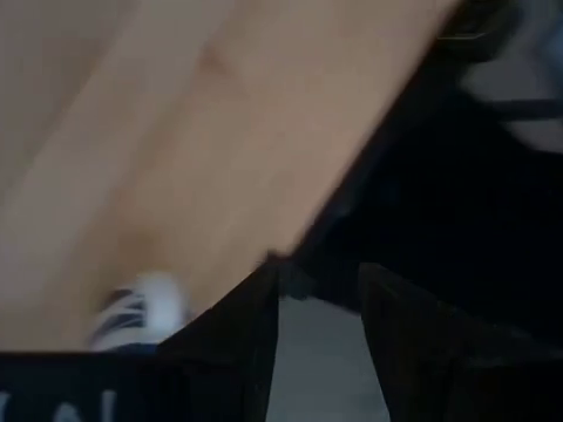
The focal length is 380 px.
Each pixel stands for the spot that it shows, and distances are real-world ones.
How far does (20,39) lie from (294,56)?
0.545ft

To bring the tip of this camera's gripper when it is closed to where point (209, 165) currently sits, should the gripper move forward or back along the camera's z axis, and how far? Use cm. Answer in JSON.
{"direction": "forward", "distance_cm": 16.1}

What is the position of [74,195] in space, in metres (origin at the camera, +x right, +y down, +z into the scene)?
(-0.128, -0.010, 0.237)

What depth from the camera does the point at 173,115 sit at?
0.25 meters

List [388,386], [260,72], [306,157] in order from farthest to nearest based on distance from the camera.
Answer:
[306,157] > [260,72] > [388,386]

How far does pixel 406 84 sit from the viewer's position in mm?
327

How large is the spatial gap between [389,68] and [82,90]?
9.10 inches

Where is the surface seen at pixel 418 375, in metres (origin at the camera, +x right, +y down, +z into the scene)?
(0.025, 0.031, 0.069)

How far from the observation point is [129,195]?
251 mm

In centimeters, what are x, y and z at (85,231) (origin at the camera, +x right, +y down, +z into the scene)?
(-12.6, 1.3, 24.6)

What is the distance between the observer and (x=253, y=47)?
0.853ft

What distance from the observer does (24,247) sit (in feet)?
0.76

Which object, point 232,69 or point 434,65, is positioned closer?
point 232,69

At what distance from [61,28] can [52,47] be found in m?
0.01

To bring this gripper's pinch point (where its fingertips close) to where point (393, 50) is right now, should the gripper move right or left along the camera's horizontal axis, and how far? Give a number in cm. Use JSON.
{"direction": "right", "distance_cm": 8.0}

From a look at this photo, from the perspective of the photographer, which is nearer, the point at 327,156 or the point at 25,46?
the point at 25,46

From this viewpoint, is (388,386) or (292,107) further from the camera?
(292,107)

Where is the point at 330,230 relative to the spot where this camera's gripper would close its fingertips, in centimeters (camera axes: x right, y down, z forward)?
(3.1, -0.3, 22.7)

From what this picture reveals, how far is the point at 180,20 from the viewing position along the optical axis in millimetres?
235

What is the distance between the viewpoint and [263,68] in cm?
26.7

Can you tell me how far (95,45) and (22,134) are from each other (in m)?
0.07

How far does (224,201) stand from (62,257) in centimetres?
11.2

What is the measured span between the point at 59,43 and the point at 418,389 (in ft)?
0.79

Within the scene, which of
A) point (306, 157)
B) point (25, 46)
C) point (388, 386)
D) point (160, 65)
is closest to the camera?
point (388, 386)

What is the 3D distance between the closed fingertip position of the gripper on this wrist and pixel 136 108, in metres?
0.18

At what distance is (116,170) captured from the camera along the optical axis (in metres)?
0.24

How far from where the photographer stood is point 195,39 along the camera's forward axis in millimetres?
242
